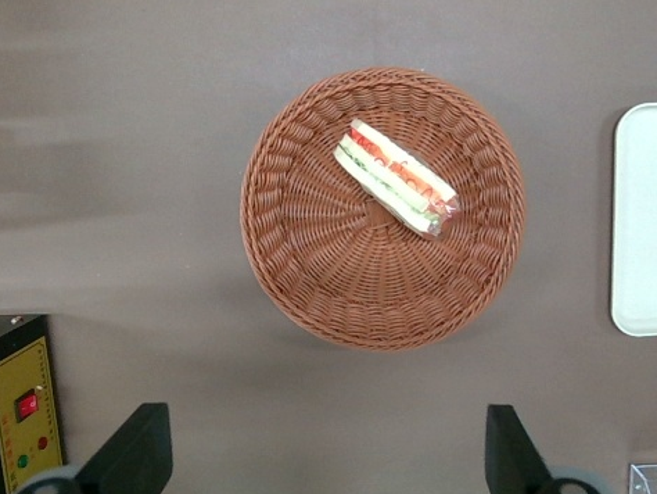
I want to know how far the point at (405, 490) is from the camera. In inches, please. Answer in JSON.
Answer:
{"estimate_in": 26.2}
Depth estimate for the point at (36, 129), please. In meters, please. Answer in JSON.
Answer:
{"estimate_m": 0.619}
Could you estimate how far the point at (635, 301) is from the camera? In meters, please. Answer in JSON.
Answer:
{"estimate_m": 0.599}
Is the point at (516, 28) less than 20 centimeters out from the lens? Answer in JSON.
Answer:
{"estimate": false}
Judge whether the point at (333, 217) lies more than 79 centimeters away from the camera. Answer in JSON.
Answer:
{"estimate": false}
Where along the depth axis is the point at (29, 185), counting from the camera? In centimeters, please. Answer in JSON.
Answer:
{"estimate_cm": 63.1}
